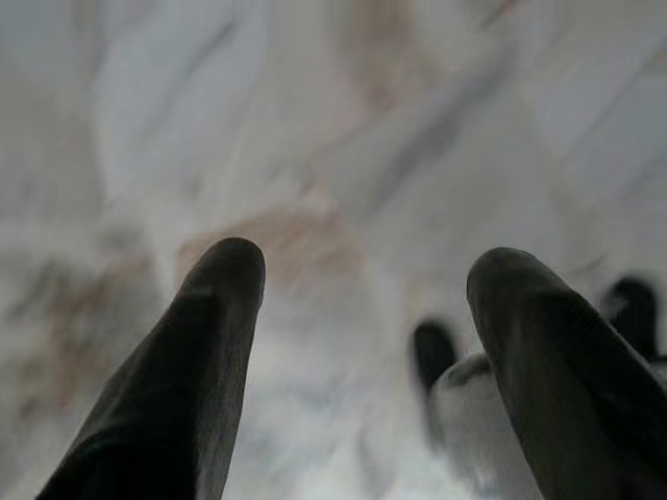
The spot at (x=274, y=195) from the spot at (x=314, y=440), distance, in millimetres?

363 millimetres.

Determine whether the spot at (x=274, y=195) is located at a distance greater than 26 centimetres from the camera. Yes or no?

Yes.

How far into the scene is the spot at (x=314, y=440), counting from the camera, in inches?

24.3 inches.

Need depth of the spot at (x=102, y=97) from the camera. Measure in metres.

0.833 metres.

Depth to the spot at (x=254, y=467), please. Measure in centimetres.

62.5 centimetres.

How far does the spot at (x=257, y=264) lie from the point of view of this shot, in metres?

0.102 metres.

